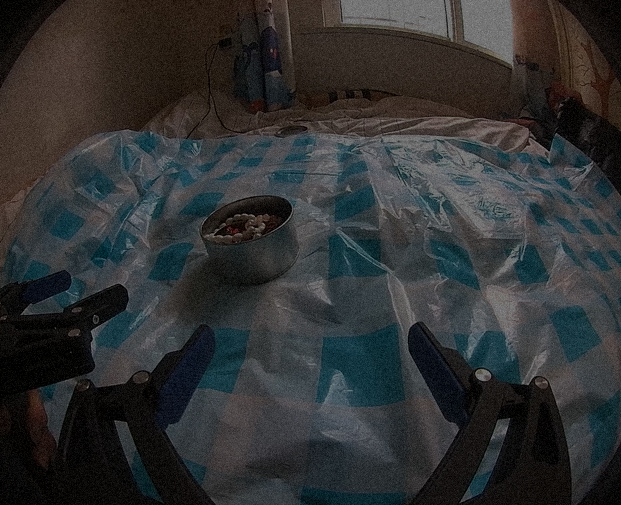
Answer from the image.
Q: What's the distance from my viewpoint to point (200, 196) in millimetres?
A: 339
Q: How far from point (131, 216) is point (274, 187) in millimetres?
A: 240
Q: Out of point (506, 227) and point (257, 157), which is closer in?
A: point (506, 227)
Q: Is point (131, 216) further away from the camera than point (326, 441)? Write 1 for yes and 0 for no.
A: 1
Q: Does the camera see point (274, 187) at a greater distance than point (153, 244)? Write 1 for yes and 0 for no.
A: 1
